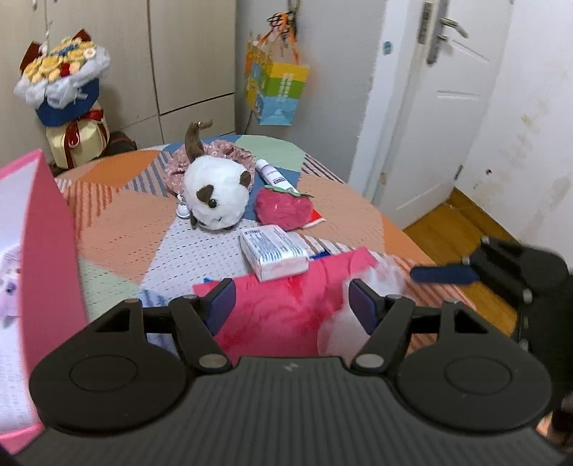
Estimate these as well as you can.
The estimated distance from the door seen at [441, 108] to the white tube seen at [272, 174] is seventy-three centimetres.
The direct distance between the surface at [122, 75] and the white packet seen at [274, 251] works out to eighty-eight centimetres.
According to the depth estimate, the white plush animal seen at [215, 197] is twenty-four centimetres from the camera.
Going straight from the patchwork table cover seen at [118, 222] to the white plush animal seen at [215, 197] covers fifteen centimetres.
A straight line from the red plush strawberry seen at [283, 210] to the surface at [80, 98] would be sixty centimetres long.
